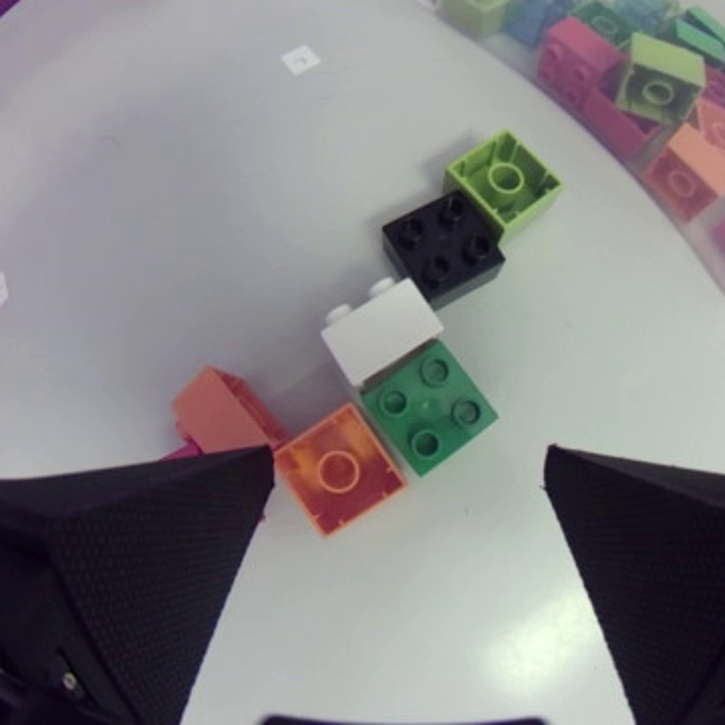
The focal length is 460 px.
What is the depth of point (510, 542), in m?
0.151
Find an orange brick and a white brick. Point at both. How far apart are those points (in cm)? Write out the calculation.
Orange brick: at (337, 468), depth ≈ 13.8 cm
White brick: at (383, 327), depth ≈ 13.4 cm
Gap across the image ≈ 4.6 cm
Depth gap = 13.8 - 13.4 = 0.4 cm
Straight-line distance = √(gap across the image² + depth gap²) = √(4.6² + 0.4²) = 4.6 cm
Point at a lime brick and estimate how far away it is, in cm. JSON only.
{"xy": [504, 178], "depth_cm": 16.2}
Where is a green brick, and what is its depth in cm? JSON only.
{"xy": [429, 405], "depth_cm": 14.1}
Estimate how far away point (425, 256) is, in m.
0.152
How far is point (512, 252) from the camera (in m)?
0.173
